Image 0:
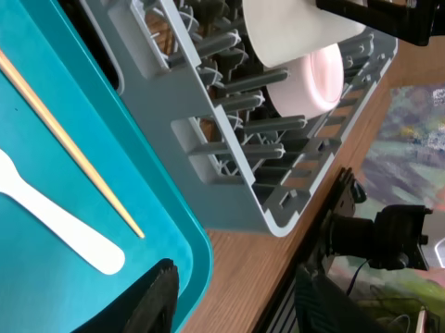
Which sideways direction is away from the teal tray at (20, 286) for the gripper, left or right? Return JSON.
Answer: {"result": "right"}
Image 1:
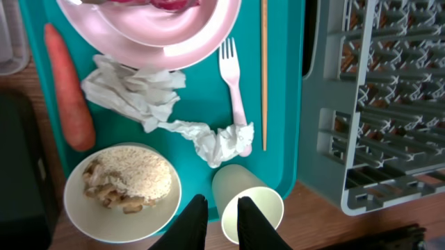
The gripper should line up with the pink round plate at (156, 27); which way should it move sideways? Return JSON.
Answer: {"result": "left"}
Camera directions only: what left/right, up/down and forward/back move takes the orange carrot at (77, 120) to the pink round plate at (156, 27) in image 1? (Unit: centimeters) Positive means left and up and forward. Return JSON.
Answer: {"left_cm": -7.8, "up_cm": 10.2, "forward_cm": 1.7}
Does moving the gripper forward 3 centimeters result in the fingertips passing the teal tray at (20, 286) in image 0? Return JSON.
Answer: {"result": false}
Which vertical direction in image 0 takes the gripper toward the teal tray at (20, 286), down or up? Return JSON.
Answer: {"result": "down"}
